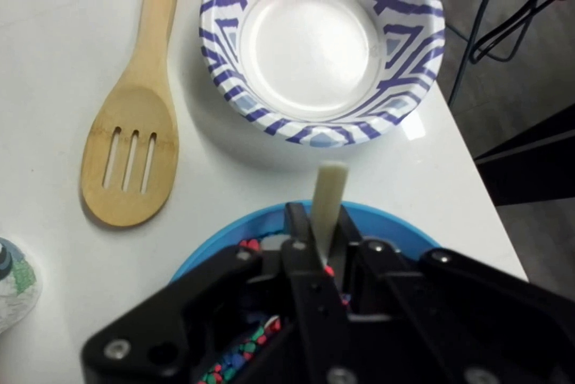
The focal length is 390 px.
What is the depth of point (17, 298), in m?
0.216
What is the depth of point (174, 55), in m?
0.268
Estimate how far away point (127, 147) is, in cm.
25.6
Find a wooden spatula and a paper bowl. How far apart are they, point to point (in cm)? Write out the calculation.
Wooden spatula: pixel (132, 135), depth ≈ 25.9 cm
Paper bowl: pixel (323, 65), depth ≈ 26.8 cm
Gap across the image ≈ 13.8 cm
Depth gap = 26.8 - 25.9 = 0.9 cm
Distance = √(gap across the image² + depth gap²) = √(13.8² + 0.9²) = 13.8 cm
